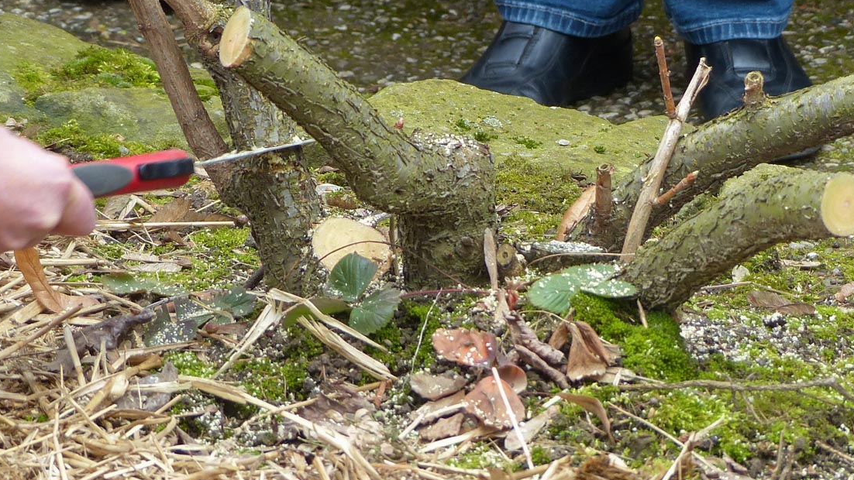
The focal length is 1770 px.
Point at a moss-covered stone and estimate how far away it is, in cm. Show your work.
Position in the image: (519, 127)
Edges: (373, 97), (653, 152)
Span in pixels = sqrt((653 - 373)**2 + (152 - 97)**2) = 285 px
Physical span ~ 23.2 cm
Depth = focal length * physical span / span in pixels = 1770 * 23.2 / 285 = 144.1 cm
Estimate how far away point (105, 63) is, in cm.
155.7
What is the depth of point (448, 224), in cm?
109.7
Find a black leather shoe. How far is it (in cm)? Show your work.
Position in the image: (552, 63)
Edges: (466, 72), (632, 62)
Span in pixels = sqrt((632 - 466)**2 + (72 - 62)**2) = 166 px
Physical span ~ 15.4 cm
Depth = focal length * physical span / span in pixels = 1770 * 15.4 / 166 = 164.2 cm
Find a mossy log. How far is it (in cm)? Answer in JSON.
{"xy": [782, 133], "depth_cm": 104.4}
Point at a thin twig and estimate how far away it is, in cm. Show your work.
Position in the image: (660, 162)
Edges: (621, 259), (703, 61)
Span in pixels = sqrt((703 - 621)**2 + (259 - 61)**2) = 214 px
Physical span ~ 13.2 cm
Depth = focal length * physical span / span in pixels = 1770 * 13.2 / 214 = 109.2 cm
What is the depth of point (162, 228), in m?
1.263
